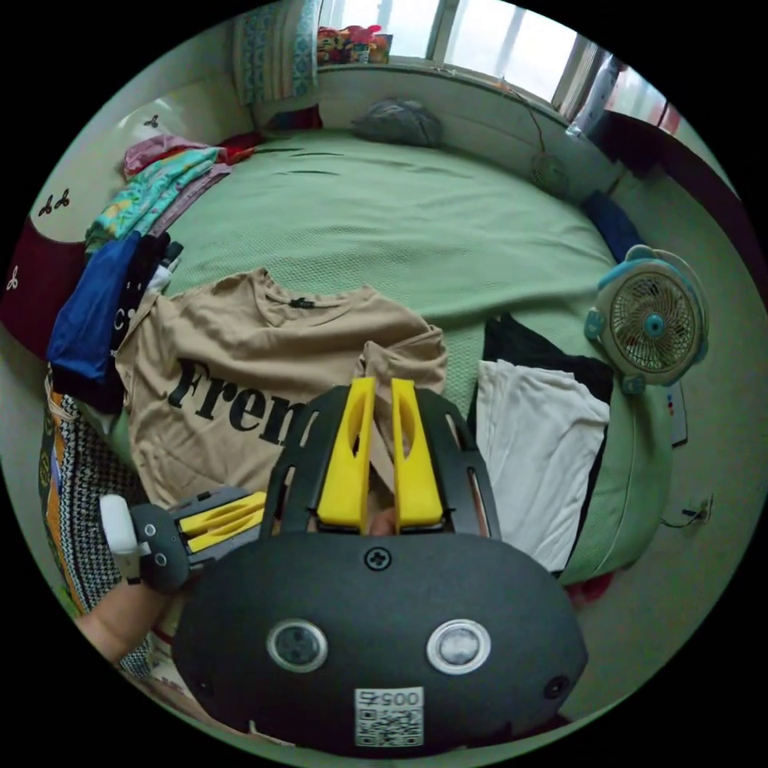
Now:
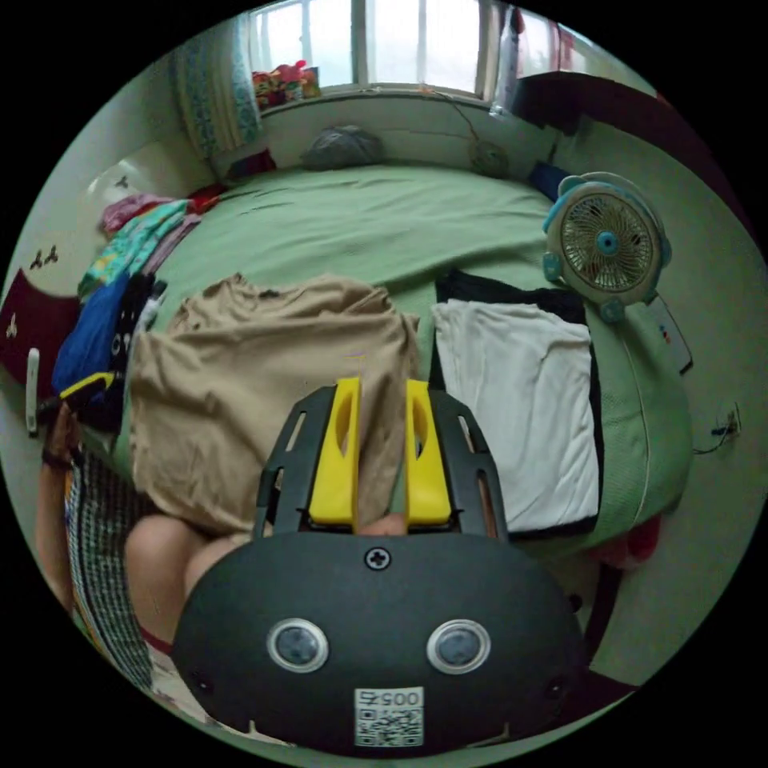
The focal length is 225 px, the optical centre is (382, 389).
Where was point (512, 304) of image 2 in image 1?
[552, 371]
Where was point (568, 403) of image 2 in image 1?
[571, 476]
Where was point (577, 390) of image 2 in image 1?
[581, 465]
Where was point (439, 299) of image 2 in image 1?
[487, 350]
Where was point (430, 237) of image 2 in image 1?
[485, 261]
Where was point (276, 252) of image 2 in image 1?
[313, 237]
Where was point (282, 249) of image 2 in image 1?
[320, 234]
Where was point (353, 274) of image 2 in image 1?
[399, 295]
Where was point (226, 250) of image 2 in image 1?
[254, 218]
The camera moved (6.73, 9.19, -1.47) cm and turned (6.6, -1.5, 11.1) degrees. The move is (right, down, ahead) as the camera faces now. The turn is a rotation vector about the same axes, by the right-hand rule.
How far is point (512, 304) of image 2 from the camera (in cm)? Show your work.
Match in image 1: (552, 371)
Lens distortion: too large to triangulate
Depth: about 32.6 cm
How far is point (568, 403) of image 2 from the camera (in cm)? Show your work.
Match in image 1: (571, 476)
Lens distortion: too large to triangulate
Depth: about 27.3 cm
